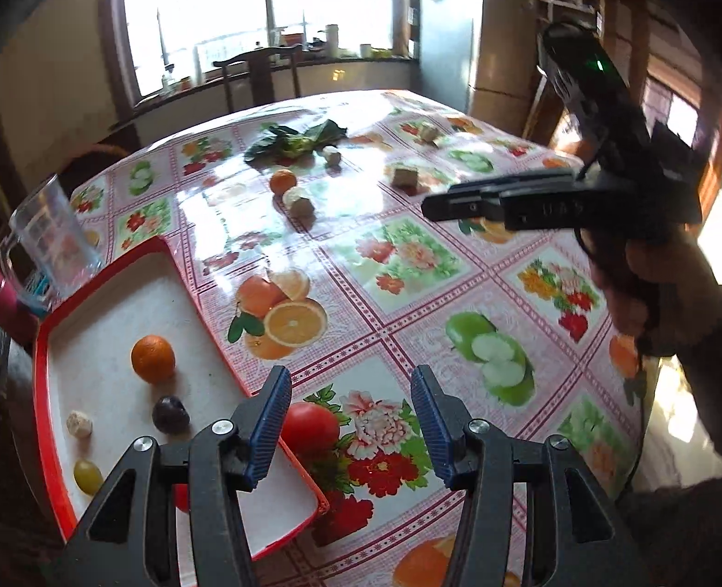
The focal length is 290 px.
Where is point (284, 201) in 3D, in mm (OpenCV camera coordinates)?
(-84, -102, 296)

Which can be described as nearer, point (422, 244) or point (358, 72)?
point (422, 244)

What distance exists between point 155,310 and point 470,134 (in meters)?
0.597

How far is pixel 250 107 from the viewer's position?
1195mm

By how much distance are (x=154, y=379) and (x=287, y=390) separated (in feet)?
0.418

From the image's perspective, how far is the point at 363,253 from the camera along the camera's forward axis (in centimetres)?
26.1

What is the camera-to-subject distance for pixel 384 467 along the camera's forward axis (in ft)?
0.476

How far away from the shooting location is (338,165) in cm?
38.3

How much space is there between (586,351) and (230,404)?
0.289 m

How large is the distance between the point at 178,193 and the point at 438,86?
169.4 cm

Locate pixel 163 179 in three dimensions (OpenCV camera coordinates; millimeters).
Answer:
(-315, -185, 349)

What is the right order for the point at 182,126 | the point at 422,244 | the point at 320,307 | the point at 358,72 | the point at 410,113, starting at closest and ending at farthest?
the point at 320,307 → the point at 422,244 → the point at 410,113 → the point at 182,126 → the point at 358,72

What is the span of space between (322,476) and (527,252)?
0.284m

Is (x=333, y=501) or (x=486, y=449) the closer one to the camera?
(x=486, y=449)

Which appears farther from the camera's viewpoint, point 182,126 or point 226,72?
point 182,126

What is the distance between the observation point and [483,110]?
1240mm

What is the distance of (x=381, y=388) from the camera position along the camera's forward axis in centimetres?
17.8

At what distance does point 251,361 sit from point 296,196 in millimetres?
179

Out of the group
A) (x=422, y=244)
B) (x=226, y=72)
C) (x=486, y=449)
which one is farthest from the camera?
(x=226, y=72)

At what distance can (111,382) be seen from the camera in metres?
0.164

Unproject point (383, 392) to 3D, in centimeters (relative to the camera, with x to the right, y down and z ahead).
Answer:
(1.5, 6.4, 17.6)

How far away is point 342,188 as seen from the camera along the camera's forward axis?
340mm

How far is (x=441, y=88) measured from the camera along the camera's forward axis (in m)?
1.351
